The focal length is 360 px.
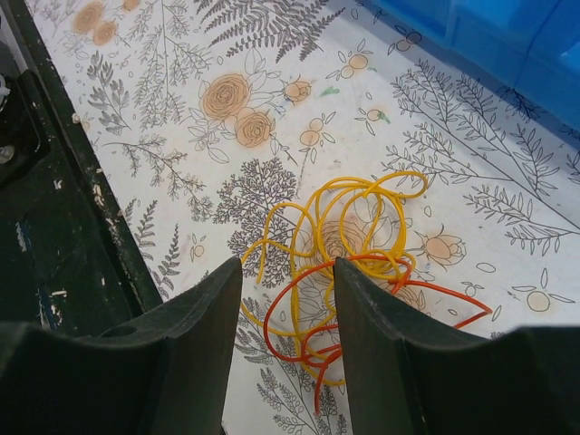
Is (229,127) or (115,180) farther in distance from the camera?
(115,180)

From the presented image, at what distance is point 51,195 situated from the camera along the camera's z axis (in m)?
0.30

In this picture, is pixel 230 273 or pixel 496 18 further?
pixel 496 18

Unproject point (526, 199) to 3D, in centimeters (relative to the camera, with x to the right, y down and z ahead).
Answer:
(11.8, -1.1, 17.6)

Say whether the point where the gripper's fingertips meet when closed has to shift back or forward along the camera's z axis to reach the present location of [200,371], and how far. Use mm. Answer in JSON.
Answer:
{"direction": "back", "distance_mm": 66}

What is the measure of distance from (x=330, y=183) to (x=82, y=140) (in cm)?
23.5

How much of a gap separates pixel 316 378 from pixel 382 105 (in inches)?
6.39

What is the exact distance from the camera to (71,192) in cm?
29.8

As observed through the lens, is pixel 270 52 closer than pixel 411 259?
No

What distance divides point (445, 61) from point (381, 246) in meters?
0.12

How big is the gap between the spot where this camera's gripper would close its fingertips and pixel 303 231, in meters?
0.06

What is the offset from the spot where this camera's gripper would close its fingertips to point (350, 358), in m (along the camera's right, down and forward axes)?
(0.020, 0.023, -0.040)

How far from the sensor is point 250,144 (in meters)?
0.24

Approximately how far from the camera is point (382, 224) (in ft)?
0.65

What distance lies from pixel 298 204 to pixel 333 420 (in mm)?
118

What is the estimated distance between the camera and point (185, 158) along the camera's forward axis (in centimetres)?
25.8

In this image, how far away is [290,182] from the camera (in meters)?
0.22

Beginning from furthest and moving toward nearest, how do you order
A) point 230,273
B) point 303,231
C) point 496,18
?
1. point 303,231
2. point 496,18
3. point 230,273

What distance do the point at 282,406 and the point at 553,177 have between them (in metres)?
0.18

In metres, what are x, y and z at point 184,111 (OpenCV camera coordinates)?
(-0.081, -0.085, 0.273)

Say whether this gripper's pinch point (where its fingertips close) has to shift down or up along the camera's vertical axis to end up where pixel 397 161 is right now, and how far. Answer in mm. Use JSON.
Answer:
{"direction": "up", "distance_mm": 53}

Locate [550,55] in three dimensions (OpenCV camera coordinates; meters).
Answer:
(0.103, -0.066, 0.140)

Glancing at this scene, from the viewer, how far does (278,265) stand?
0.21 meters

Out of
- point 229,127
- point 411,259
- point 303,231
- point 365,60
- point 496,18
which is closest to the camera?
point 496,18

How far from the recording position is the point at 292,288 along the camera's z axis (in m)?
0.20

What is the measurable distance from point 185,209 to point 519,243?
0.20 m

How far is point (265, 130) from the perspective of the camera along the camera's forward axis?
24.2 cm
